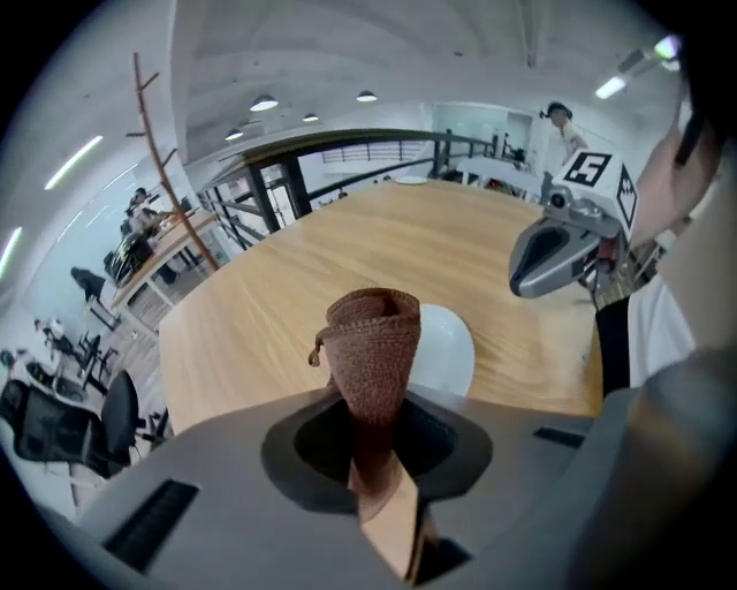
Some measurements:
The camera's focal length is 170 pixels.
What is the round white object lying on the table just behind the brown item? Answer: It appears to be a white plate.
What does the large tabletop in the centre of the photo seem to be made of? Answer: Light-coloured wood.
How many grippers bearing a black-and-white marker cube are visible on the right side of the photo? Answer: One gripper.
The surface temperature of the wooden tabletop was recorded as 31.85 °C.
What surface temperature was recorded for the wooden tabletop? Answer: The recorded surface temperature of the wooden tabletop was 31.85 °C.
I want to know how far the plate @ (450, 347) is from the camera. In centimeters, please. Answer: 18.8
